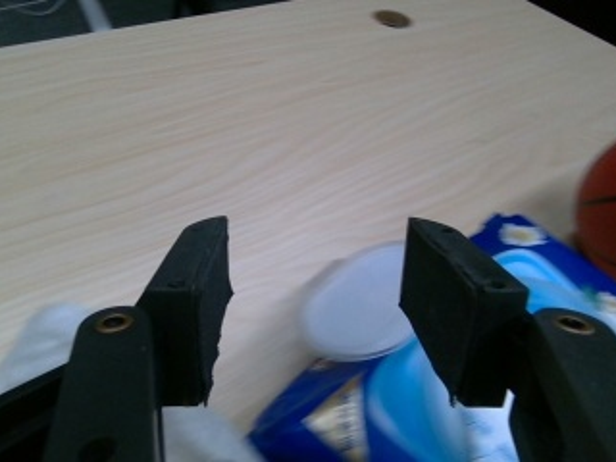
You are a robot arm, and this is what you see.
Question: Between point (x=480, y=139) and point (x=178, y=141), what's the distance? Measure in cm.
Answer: Approx. 27.1 centimeters

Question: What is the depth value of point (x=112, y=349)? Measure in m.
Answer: Approx. 0.062 meters

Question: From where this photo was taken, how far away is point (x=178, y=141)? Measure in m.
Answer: Approx. 0.332 meters

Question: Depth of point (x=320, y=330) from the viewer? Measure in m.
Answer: Approx. 0.196 meters

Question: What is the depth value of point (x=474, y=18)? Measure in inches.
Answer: Approx. 22.4 inches

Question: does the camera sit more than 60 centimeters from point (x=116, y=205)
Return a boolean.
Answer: False

